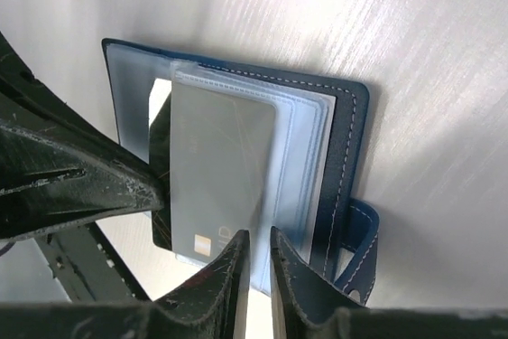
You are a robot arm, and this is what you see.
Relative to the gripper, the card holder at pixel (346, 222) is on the right.
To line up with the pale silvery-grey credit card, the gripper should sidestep left.
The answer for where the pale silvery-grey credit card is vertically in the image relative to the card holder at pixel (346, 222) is up.
